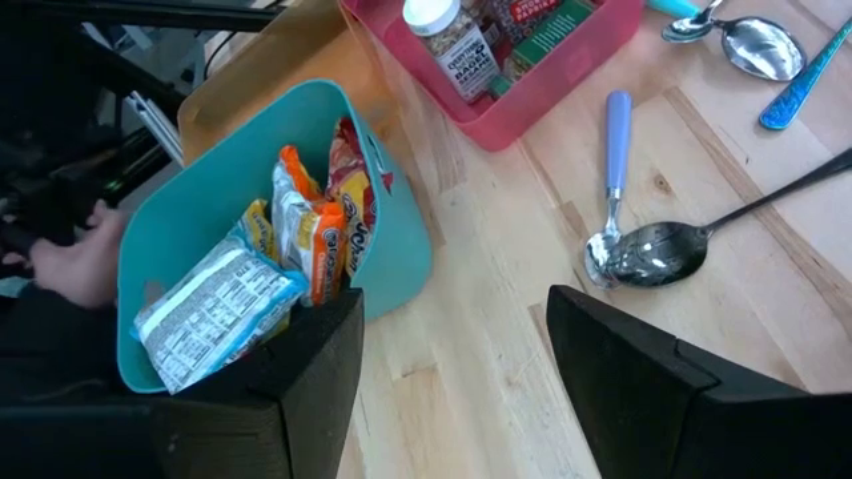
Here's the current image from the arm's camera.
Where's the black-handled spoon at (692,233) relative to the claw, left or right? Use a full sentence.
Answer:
From the hand's current position, the black-handled spoon at (692,233) is to the right.
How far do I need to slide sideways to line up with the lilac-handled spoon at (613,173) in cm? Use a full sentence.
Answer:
Seen from the wrist camera, the lilac-handled spoon at (613,173) is offset from the fingertips by 13.3 centimeters to the right.
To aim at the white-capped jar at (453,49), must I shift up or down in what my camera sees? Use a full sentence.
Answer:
To be aimed dead at the white-capped jar at (453,49), I should move in my camera view up.
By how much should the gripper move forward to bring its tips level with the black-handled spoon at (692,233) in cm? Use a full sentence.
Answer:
Looking down the gripper's axis, the fingertips are behind the black-handled spoon at (692,233) by 17.7 centimeters.
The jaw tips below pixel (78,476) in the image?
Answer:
No.
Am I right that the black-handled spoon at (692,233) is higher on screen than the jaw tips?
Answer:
Yes.
